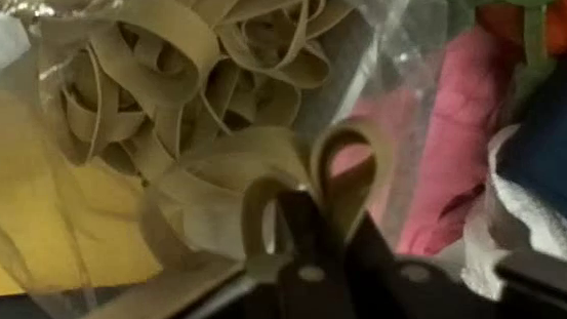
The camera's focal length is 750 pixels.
I need the actual distance from the surface at [553, 157] to the surface at [481, 160], not the on-screen one.

82mm.

What depth does the camera see the surface at [493, 311] at?

124mm.

Given the surface at [481, 160] and the surface at [297, 218], return the one farther from the camera.

The surface at [481, 160].

Please compute the straight-line distance between the surface at [297, 218] and the surface at [542, 276].

48mm.

At what distance from the camera does the surface at [563, 47] appear?

388mm.

The surface at [493, 311] and the surface at [563, 47]: distance?

294mm.

What distance is the surface at [553, 157] from the camera at?

399mm.

